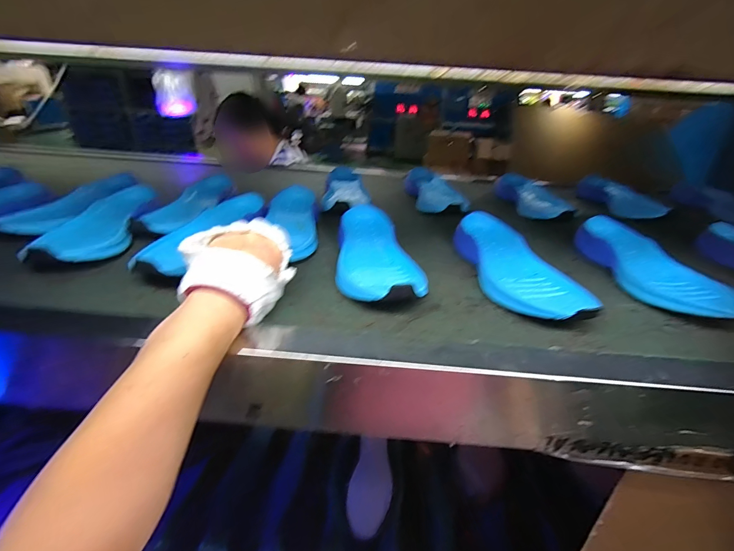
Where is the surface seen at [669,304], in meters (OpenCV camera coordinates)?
(0.347, 0.033, 0.396)

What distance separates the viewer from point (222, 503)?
62.5 cm

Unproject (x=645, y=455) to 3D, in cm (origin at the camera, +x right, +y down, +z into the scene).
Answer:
(26.6, 17.2, 33.1)

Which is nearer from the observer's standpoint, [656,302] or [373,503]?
[656,302]

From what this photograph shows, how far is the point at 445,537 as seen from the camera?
580 mm

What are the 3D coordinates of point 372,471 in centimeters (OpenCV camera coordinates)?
(1.1, 35.8, 64.0)

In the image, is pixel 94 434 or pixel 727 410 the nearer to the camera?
pixel 94 434

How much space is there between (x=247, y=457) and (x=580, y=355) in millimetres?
637

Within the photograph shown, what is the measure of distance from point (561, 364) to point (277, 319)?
273 millimetres

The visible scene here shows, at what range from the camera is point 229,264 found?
327 millimetres

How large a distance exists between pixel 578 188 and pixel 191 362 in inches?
36.01

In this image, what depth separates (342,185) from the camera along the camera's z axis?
0.75 m

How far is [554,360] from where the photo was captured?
0.32 metres

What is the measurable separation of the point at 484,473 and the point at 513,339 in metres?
0.41

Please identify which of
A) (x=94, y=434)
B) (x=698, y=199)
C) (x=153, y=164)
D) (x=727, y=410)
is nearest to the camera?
(x=94, y=434)

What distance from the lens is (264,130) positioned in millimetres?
1250

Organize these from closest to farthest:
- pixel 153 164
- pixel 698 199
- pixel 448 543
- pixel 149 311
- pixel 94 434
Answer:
1. pixel 94 434
2. pixel 149 311
3. pixel 448 543
4. pixel 698 199
5. pixel 153 164

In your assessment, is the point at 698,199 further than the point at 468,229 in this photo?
Yes

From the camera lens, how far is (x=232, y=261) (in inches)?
12.95

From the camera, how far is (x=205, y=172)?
100.6 cm

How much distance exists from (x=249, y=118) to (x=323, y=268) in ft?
3.26

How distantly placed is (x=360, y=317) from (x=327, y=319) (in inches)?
1.41

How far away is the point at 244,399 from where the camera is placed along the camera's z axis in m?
0.34
